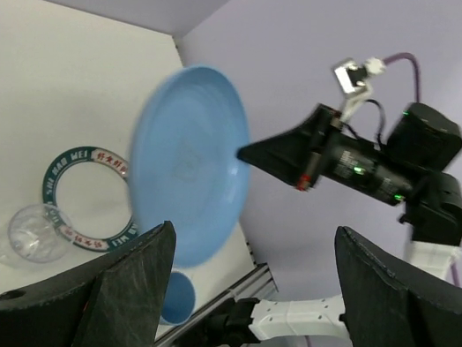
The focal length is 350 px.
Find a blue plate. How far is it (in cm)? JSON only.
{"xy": [190, 181], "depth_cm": 37.0}
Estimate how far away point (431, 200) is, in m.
0.390
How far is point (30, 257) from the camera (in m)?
0.528
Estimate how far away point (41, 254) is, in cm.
54.2
